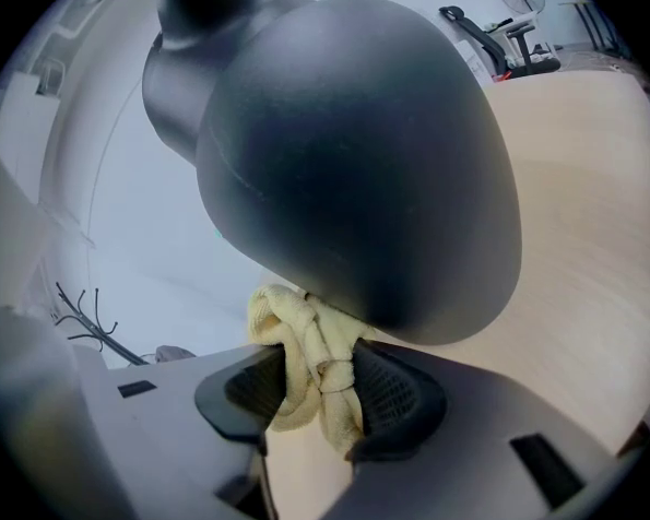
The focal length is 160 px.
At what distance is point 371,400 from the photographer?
0.075 m

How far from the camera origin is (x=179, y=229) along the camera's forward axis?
807mm

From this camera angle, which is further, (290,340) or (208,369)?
(290,340)

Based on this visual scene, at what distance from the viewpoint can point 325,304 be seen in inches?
3.94

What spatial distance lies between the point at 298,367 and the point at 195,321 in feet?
4.655

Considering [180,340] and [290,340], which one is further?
[180,340]

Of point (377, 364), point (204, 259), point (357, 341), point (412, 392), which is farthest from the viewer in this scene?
point (204, 259)

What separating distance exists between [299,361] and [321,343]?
0.016 metres

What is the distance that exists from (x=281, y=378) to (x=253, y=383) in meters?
0.026

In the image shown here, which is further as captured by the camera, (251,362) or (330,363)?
(330,363)

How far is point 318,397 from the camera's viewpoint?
0.287ft

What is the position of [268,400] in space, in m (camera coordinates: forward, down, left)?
(0.073, 0.077, 0.031)

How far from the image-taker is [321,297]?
0.325ft

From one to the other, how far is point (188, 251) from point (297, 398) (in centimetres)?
114.8

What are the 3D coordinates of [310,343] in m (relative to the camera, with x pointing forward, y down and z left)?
(0.084, 0.045, 0.007)

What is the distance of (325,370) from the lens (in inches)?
3.50

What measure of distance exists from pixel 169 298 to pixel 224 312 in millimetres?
437

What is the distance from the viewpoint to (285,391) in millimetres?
88

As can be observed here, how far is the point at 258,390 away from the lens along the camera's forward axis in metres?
0.066

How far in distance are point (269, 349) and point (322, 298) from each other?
0.139 ft

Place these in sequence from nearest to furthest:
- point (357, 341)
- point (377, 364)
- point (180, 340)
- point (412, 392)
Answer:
point (412, 392) → point (377, 364) → point (357, 341) → point (180, 340)

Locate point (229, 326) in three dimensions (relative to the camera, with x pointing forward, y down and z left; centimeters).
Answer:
(110.5, 50.0, 71.1)

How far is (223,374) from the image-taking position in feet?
0.171
